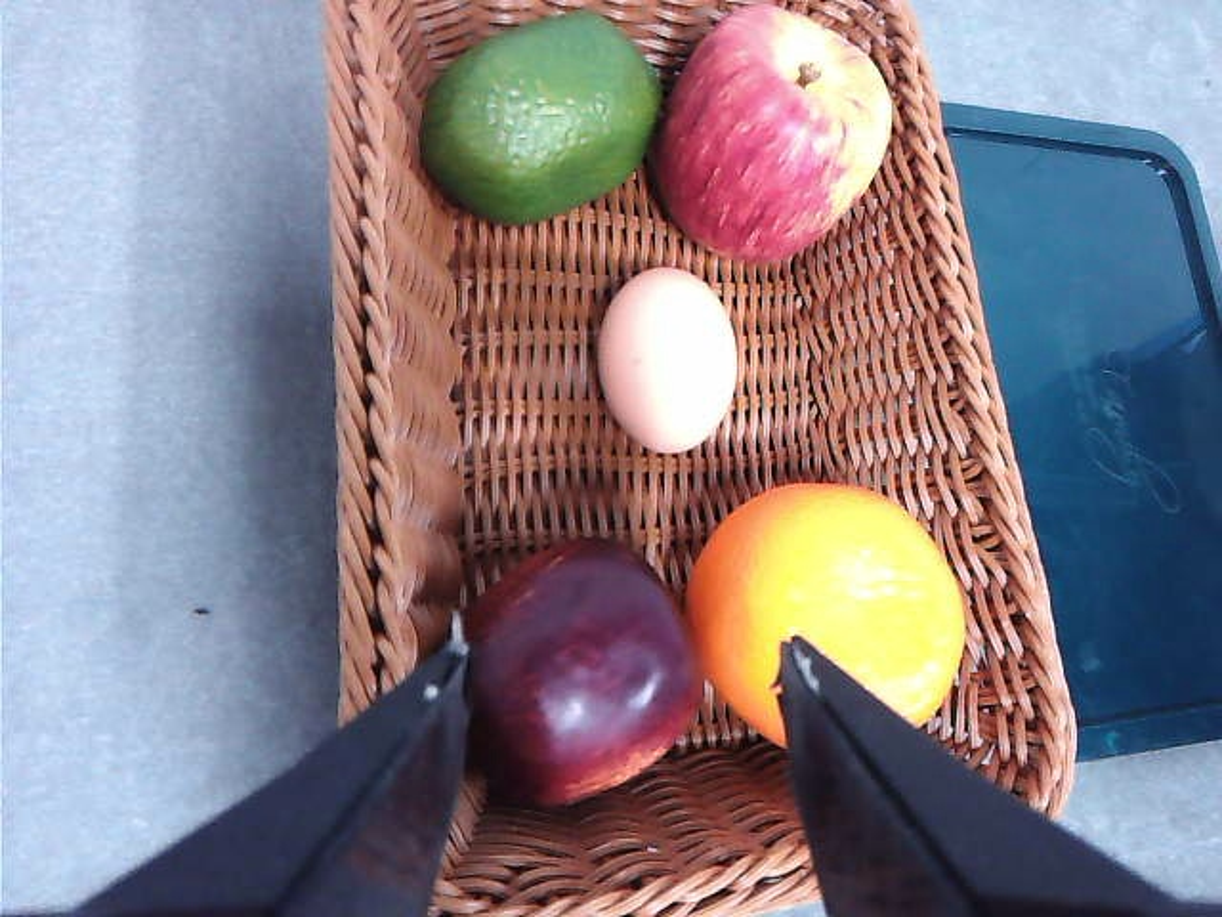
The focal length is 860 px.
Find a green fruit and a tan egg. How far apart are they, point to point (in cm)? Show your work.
Green fruit: at (541, 119), depth ≈ 25.0 cm
Tan egg: at (669, 352), depth ≈ 25.8 cm
Difference in the image plane ≈ 7.5 cm
Depth difference = 25.8 - 25.0 = 0.8 cm
Straight-line distance = √(difference in the image plane² + depth difference²) = √(7.5² + 0.8²) = 7.5 cm
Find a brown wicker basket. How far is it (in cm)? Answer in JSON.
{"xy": [485, 453], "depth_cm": 27.3}
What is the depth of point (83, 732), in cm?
23.1
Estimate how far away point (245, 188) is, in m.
0.284
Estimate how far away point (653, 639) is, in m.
0.212
